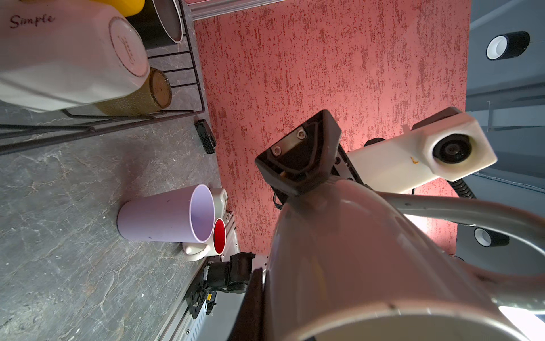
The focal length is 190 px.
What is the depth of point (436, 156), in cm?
13.2
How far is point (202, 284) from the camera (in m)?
0.504
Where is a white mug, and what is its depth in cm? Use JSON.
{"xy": [197, 250], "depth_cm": 44.1}
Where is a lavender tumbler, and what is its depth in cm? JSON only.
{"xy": [173, 216], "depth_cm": 27.7}
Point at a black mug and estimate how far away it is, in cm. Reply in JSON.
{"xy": [157, 22], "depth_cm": 25.8}
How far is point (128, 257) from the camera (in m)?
0.311
